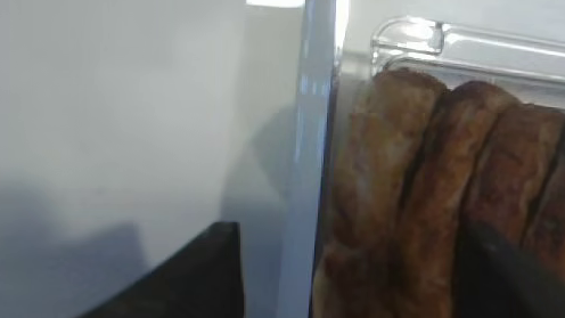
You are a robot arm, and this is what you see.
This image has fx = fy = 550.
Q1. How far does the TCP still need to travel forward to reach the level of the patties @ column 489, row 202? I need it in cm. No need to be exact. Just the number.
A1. 3

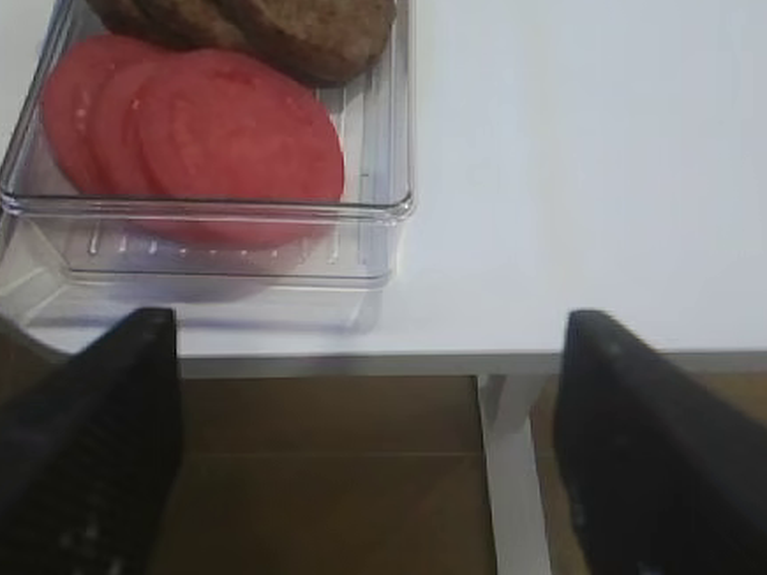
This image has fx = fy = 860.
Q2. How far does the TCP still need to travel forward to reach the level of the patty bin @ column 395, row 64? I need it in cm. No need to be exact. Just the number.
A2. 27

